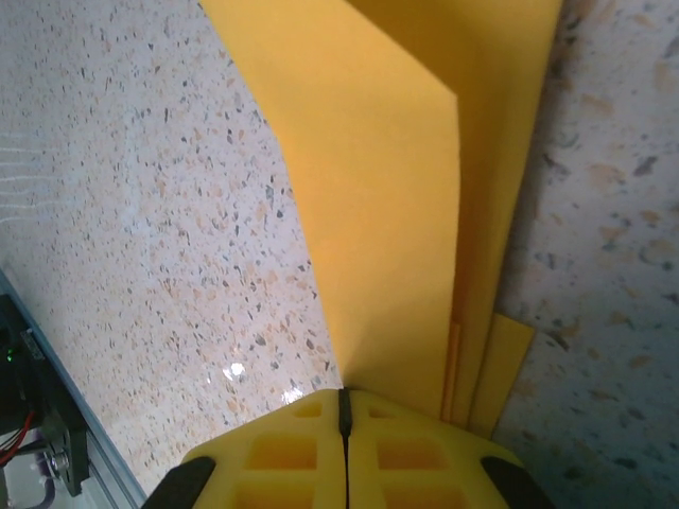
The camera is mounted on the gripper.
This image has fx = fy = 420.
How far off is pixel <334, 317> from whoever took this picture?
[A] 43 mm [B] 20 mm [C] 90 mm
C
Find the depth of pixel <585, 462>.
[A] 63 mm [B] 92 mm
A
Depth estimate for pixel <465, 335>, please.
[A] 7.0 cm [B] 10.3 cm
A
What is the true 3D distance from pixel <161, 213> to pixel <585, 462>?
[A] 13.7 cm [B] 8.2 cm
A
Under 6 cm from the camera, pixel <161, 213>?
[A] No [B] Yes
A
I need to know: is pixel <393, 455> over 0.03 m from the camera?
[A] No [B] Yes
B
